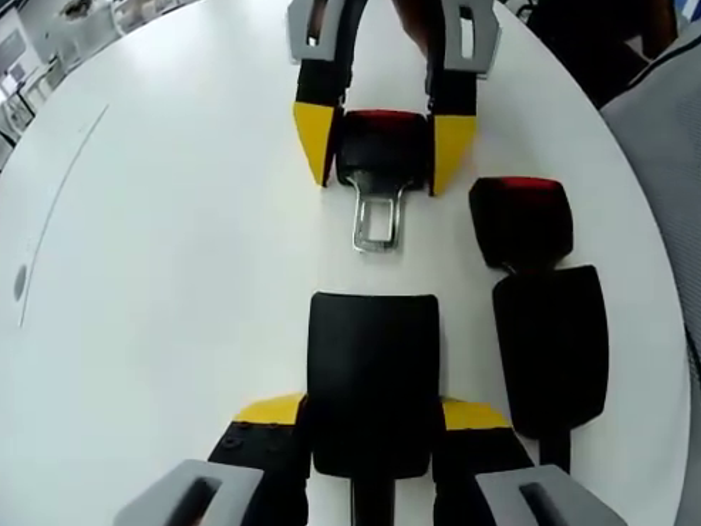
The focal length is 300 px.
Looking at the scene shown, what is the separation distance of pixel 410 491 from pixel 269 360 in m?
0.095

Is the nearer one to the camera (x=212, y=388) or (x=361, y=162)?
(x=212, y=388)

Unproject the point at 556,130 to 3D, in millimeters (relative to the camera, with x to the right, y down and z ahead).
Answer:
(165, -106, 184)

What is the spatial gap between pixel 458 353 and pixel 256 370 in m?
0.099

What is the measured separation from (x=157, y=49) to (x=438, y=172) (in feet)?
1.496

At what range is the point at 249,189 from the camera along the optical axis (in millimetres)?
175

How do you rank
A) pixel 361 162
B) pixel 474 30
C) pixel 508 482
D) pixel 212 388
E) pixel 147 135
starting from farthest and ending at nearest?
pixel 147 135
pixel 361 162
pixel 212 388
pixel 474 30
pixel 508 482

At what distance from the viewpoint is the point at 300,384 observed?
134mm

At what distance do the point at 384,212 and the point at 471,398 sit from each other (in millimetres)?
108

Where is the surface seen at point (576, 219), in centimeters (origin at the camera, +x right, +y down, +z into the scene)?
(14.7, -2.7, 15.5)

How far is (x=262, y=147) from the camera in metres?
0.187

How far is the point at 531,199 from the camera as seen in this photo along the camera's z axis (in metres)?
0.128

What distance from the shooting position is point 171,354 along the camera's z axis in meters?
0.141

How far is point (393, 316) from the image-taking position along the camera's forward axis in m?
0.112

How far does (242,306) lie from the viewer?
149mm

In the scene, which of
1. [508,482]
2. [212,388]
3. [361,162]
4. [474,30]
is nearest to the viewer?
[508,482]

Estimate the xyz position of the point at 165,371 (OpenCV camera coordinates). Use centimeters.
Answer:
(-10.3, 6.1, 13.7)

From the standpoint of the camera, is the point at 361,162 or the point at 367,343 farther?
the point at 361,162

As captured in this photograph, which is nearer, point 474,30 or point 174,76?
point 474,30

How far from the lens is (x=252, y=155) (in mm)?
185

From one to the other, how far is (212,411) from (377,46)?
0.311 m

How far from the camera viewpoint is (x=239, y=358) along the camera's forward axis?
139mm

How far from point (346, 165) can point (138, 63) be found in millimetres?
413
